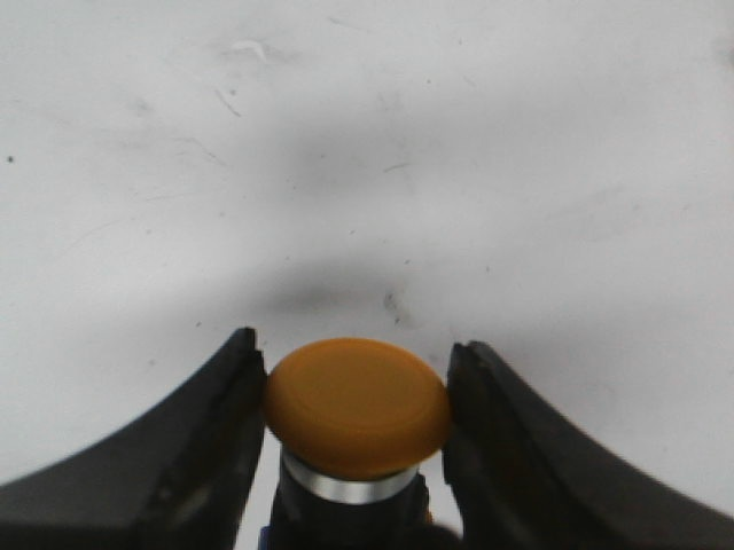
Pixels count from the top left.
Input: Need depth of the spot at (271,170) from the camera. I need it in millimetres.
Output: 199 mm
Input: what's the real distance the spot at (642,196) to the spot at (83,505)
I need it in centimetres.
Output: 20.2 cm
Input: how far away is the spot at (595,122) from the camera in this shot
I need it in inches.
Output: 8.0 in
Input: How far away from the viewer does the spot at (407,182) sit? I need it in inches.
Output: 8.0 in
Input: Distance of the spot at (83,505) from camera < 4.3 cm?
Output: no
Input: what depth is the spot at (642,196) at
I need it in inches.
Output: 8.2 in
